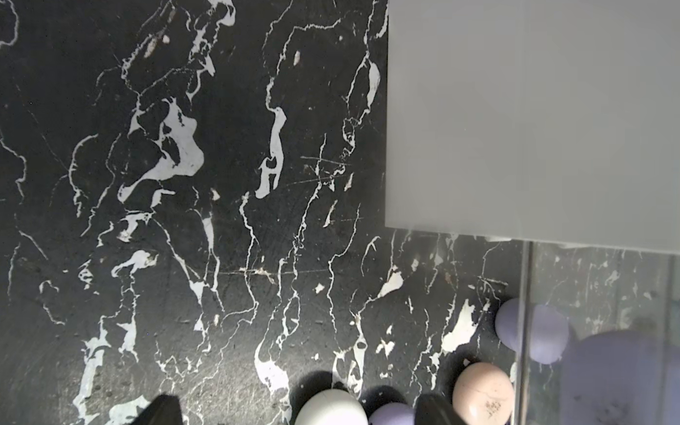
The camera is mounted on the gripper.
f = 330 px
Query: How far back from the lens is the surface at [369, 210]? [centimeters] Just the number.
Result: 22.9
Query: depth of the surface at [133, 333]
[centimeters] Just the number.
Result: 16.5
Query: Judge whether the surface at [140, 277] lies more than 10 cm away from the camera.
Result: Yep.
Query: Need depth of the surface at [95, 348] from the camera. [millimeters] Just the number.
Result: 157
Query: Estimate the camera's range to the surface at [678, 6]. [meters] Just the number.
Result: 0.107
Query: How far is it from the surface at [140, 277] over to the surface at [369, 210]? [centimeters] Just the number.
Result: 14.7
